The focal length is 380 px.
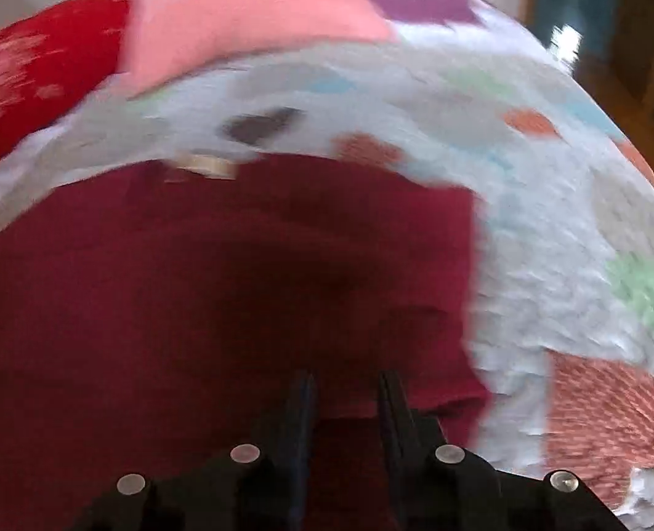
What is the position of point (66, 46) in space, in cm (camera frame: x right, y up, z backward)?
(-44.7, 37.7, -44.7)

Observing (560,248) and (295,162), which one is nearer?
(560,248)

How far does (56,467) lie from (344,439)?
150 millimetres

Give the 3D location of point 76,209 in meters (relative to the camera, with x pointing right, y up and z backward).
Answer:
(-0.215, 0.050, -0.269)

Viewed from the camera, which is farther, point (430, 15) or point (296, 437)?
point (430, 15)

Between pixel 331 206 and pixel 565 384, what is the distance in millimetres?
163

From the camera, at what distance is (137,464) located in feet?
0.444

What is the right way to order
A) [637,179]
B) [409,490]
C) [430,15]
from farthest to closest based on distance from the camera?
[430,15], [637,179], [409,490]

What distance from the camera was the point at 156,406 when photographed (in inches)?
5.95

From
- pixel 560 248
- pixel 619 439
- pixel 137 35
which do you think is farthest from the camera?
pixel 137 35

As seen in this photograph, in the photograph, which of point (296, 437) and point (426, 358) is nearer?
point (296, 437)

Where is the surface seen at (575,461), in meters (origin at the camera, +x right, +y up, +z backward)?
(0.112, -0.088, -0.127)

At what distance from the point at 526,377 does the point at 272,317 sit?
4.95 inches

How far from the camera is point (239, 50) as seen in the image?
0.466 m

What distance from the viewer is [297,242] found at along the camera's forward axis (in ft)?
0.633

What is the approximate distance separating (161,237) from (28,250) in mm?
148

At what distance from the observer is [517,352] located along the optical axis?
0.168m

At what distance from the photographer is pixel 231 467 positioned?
6.8 cm

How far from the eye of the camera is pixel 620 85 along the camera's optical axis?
1706 millimetres

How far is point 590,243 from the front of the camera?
20.7cm

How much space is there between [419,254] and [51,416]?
22.1 centimetres

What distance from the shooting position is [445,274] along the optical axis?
187 millimetres

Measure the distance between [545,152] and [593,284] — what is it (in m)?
0.141
